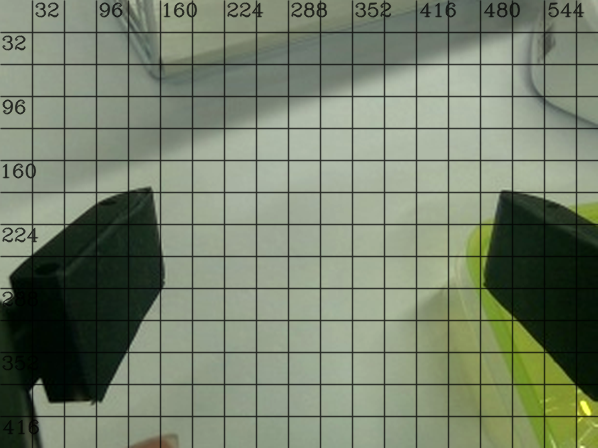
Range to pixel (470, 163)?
About 25.7 cm
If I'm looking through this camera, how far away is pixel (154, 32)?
About 21.1 cm
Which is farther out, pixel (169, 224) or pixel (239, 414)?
Pixel (169, 224)
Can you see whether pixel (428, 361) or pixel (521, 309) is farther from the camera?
Pixel (428, 361)
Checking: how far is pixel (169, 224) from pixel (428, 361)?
About 13.8 cm
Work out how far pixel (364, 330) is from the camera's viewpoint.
About 19.7 cm
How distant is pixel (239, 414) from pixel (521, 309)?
About 12.1 cm
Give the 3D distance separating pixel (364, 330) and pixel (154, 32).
About 18.0 cm
